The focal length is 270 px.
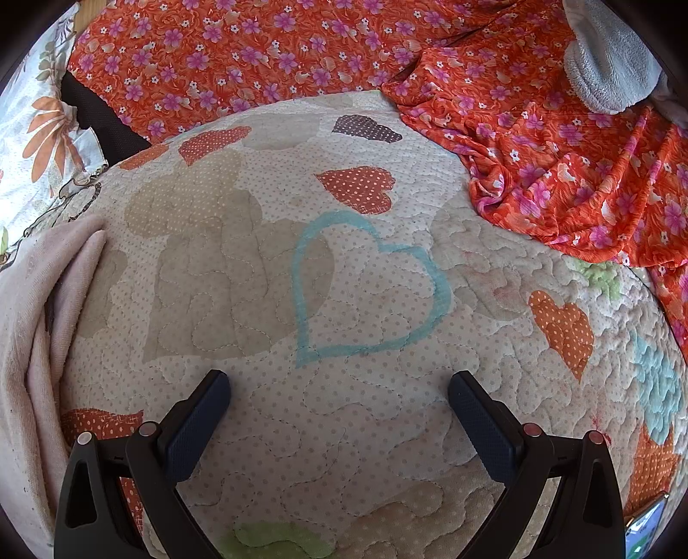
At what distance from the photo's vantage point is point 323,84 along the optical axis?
0.325 meters

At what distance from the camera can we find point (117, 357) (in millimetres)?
106

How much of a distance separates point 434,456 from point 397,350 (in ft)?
0.167

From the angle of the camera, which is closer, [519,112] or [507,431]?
[507,431]

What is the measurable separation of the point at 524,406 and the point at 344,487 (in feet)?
0.296

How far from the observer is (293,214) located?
16.5 cm

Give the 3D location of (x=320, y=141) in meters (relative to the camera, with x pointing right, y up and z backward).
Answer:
(-0.018, 0.146, -0.218)

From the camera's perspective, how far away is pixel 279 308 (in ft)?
0.421

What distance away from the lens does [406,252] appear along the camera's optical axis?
150 millimetres

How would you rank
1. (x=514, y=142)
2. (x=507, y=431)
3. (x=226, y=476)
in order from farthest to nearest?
(x=514, y=142) → (x=226, y=476) → (x=507, y=431)

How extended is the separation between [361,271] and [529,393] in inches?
4.33

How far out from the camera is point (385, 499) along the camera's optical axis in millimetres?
79

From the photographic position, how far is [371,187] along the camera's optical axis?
0.183 meters

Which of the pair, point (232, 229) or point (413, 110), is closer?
point (232, 229)

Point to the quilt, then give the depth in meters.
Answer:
(353, 302), 0.131 meters

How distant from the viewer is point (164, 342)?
114 mm

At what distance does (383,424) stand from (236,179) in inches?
7.76

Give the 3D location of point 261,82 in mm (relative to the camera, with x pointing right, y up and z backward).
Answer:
(-119, 327, -292)

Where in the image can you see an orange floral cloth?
(560,151)
